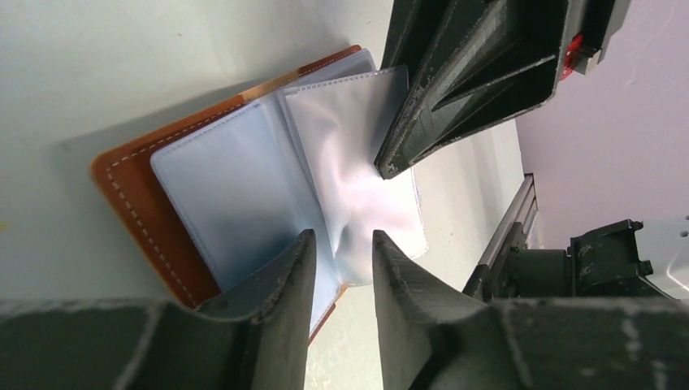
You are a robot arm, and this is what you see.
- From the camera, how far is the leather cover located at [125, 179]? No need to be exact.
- 98 millimeters
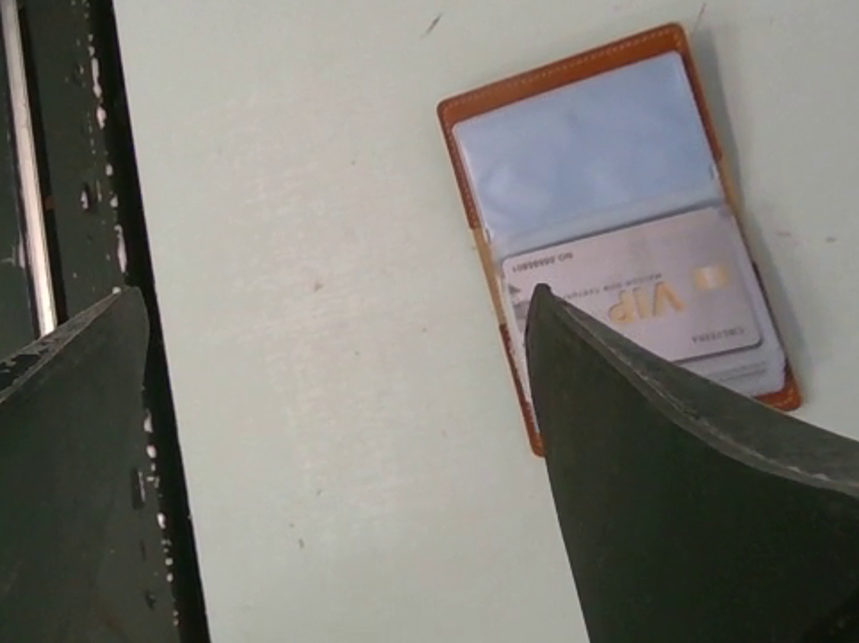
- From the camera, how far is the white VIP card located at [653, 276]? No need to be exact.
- 298 millimeters
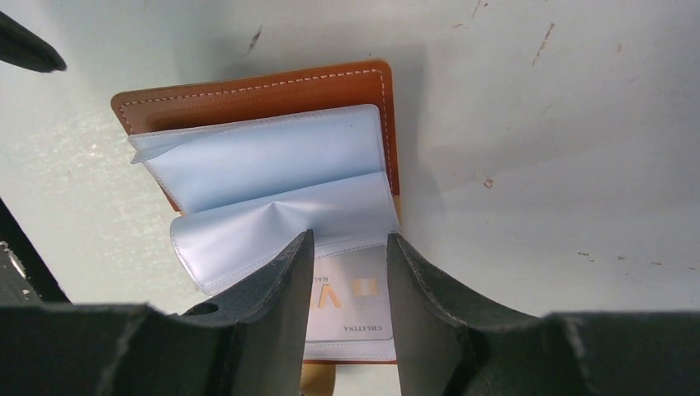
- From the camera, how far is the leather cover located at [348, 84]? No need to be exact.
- 122 millimeters
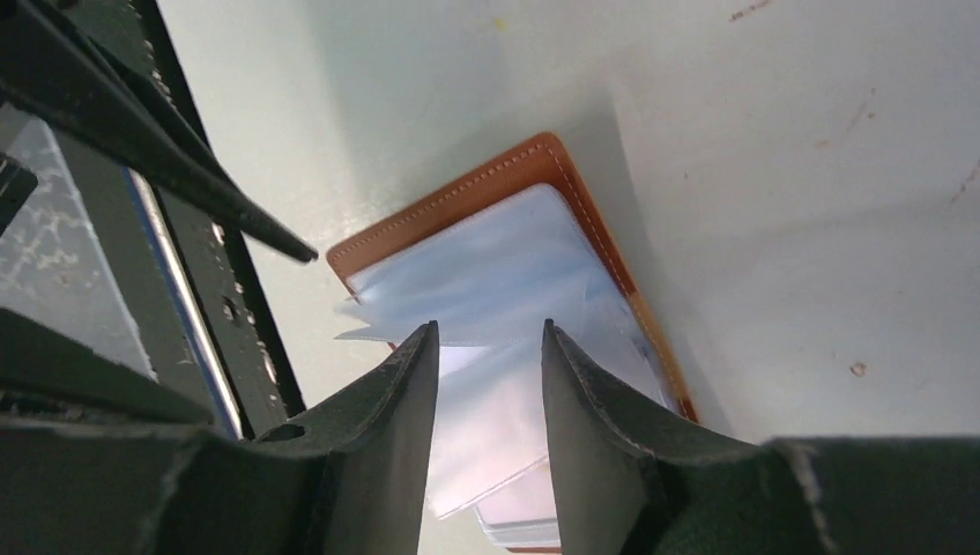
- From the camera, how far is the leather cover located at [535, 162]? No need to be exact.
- 146 millimeters
